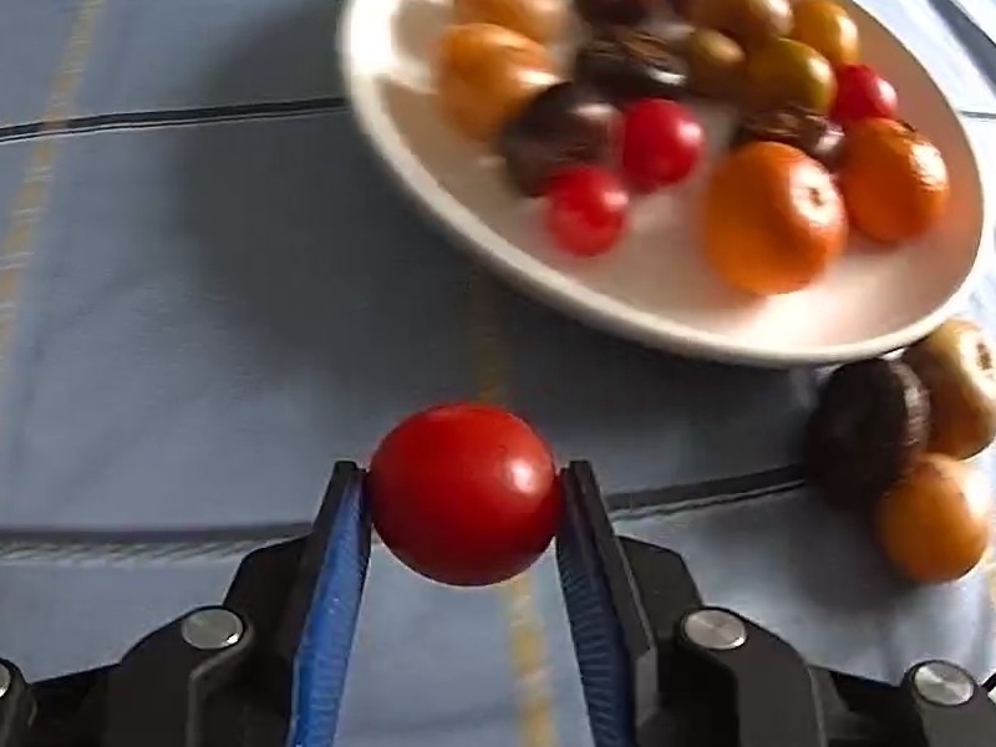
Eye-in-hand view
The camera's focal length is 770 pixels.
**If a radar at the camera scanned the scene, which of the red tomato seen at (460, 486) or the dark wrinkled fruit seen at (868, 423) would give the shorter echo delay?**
the red tomato

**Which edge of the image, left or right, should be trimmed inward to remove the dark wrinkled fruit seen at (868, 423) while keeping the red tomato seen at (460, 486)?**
right

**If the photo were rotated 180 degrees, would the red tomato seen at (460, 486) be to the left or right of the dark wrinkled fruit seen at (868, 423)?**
right

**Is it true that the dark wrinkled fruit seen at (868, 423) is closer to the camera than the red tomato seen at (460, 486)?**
no

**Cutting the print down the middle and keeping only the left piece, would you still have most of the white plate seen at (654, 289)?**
no

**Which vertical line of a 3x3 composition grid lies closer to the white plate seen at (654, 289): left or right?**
right

